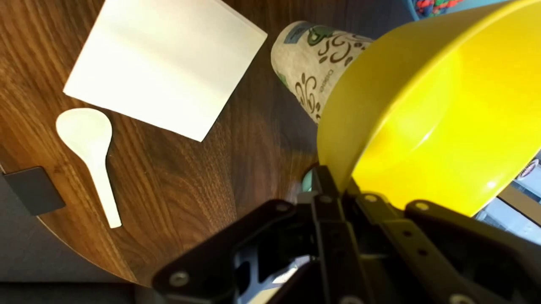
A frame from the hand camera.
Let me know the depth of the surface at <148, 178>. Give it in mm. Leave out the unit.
314
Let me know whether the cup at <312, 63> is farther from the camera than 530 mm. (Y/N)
N.
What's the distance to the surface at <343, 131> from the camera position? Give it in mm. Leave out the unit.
153
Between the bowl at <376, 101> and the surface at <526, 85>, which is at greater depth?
surface at <526, 85>
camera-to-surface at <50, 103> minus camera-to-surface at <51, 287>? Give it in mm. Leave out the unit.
-901
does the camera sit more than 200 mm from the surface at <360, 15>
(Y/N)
Y.
